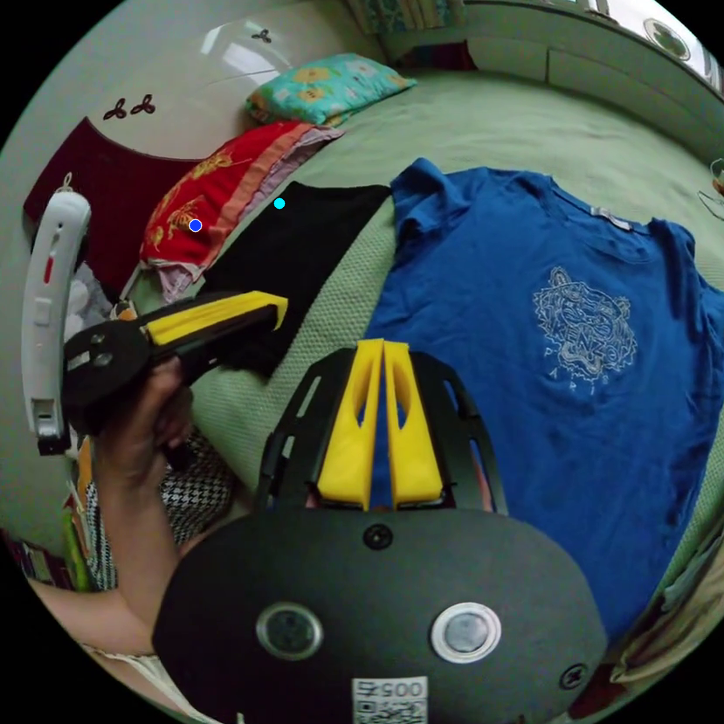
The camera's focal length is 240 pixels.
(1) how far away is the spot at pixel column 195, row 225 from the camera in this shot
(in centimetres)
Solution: 46.6
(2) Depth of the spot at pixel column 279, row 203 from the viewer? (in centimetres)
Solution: 42.1
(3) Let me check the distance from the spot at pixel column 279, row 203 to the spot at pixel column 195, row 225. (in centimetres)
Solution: 24.8
